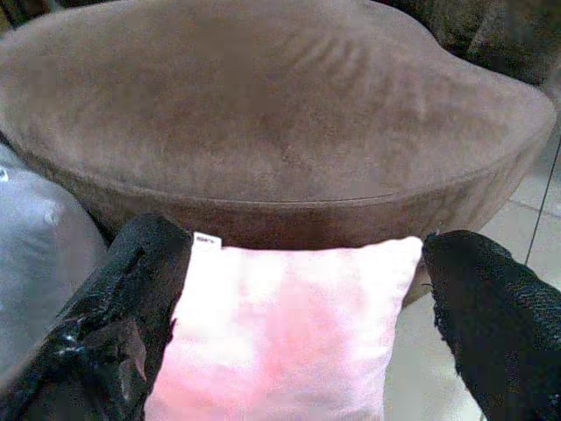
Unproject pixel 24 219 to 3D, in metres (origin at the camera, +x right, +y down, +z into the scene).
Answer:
(-0.206, 0.010, 0.287)

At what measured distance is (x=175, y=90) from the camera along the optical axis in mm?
336

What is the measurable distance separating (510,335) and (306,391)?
0.875 ft

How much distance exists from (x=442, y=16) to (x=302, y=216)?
1.049 ft

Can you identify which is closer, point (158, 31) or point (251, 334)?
point (251, 334)

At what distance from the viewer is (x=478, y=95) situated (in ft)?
1.15

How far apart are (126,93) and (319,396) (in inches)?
12.93

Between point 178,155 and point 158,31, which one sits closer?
point 178,155

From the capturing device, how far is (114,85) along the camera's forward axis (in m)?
0.35

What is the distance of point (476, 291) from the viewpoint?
0.08 metres

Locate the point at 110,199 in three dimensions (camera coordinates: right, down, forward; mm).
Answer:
(-161, -7, 339)

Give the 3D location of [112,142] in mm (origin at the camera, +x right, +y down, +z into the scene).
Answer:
(-152, -58, 322)

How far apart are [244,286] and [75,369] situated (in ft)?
0.85

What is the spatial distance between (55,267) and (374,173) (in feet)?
0.93

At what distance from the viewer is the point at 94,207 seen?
0.36 metres

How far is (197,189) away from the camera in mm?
303

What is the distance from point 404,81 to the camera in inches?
13.72

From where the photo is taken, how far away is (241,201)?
11.85 inches

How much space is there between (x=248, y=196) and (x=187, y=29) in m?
0.24

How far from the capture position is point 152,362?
0.241ft

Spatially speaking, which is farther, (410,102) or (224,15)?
(224,15)
